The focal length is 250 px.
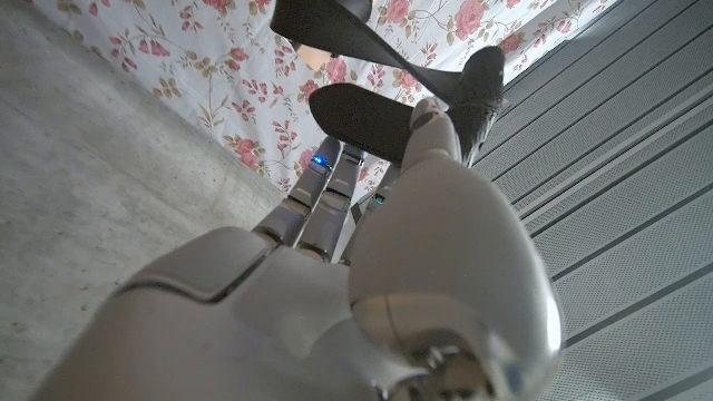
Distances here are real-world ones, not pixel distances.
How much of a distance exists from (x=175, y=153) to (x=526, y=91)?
205.3cm

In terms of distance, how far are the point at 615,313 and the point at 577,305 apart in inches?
4.22

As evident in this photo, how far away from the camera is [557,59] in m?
1.716

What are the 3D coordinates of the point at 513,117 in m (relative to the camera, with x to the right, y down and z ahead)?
(1.029, -0.574, 1.675)

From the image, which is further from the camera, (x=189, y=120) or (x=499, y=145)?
(x=499, y=145)

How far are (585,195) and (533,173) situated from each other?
0.263m

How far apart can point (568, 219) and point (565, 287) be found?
30.8 cm

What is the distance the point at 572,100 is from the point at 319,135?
160.5 cm

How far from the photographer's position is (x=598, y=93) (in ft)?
4.627

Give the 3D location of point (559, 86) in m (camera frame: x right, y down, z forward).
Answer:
(1.276, -0.729, 1.588)

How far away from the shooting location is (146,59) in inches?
23.33

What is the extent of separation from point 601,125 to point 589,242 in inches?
25.49

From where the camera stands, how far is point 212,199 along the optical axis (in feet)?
2.445

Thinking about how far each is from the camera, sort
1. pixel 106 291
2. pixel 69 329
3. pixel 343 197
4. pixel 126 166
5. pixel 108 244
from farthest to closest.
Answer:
1. pixel 126 166
2. pixel 108 244
3. pixel 106 291
4. pixel 69 329
5. pixel 343 197

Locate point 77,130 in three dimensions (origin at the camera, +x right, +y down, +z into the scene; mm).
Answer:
(-587, -150, 514)

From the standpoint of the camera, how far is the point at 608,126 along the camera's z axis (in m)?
1.282

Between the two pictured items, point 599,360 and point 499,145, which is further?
point 499,145

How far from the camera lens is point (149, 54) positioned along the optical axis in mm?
590

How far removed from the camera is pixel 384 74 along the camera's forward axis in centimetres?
72.3

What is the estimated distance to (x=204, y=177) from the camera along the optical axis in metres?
0.766

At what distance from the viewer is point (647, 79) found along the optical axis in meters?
1.295

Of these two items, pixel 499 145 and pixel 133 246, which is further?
pixel 499 145

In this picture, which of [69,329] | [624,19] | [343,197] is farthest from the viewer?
[624,19]
